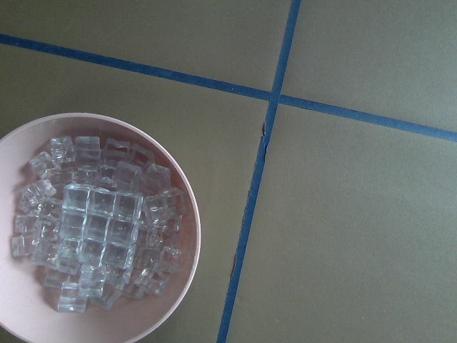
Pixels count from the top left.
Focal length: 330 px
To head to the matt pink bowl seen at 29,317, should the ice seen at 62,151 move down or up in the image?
down
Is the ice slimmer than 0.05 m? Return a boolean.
true
